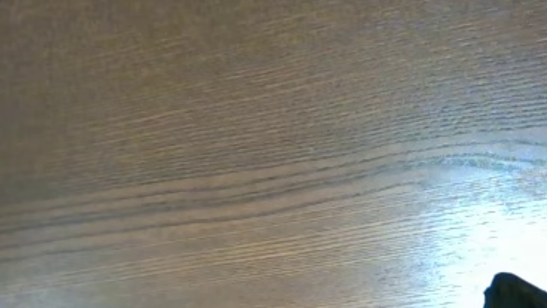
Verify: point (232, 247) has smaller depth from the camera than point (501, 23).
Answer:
no
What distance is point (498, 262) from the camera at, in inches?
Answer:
11.3in
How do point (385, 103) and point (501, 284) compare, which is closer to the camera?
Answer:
point (501, 284)
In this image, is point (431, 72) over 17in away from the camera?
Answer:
no
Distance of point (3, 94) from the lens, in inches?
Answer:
10.0in
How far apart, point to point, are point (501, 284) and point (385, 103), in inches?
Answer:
6.7in
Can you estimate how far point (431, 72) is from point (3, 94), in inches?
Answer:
9.1in
